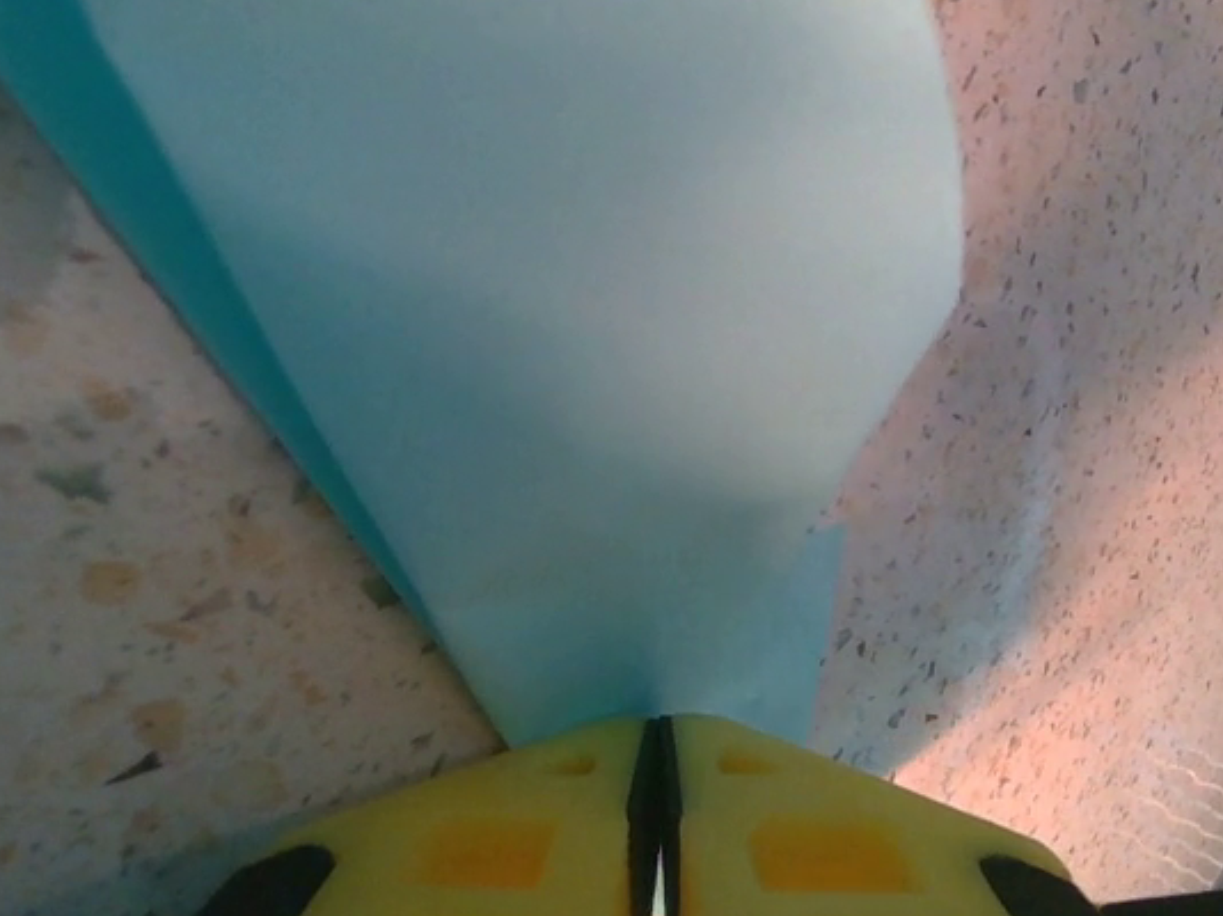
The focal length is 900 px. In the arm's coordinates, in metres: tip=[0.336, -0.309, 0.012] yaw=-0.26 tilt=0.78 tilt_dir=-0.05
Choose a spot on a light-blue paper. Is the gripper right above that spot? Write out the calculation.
Light-blue paper: pixel (546, 188)
Going straight down, the gripper lands at: (639, 744)
Offset right in the picture ≈ -0.011 m
Offset up in the picture ≈ 0.057 m
Picture right, in the arm's axes = (cos(yaw), sin(yaw)) = (cos(-0.26), sin(-0.26)) = (0.966, -0.257)
Picture up, in the arm's axes = (-sin(yaw), cos(yaw)) = (0.257, 0.966)
Move = offset right · picture right + offset up · picture up = -0.011 · (0.966, -0.257) + 0.057 · (0.257, 0.966) = (0.004, 0.058) m
Goal = tip + move = (0.336, -0.309) + (0.004, 0.058) = (0.340, -0.251) m
Distance to move = √(0.004² + 0.058²) = 0.058 m
Lined up (within 0.02 m)? 0.058 ≥ 0.02, so no
